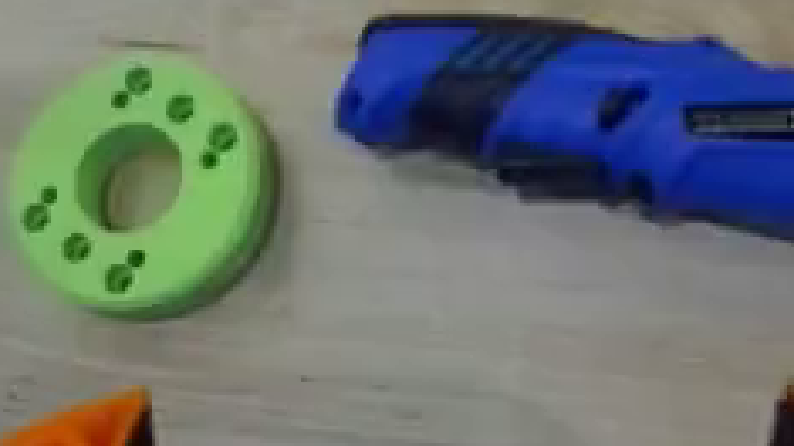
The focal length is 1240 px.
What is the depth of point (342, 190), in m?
0.42
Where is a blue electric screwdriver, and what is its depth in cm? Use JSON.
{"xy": [674, 130], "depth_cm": 35.6}
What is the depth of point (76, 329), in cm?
42.4
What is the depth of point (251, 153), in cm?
40.3
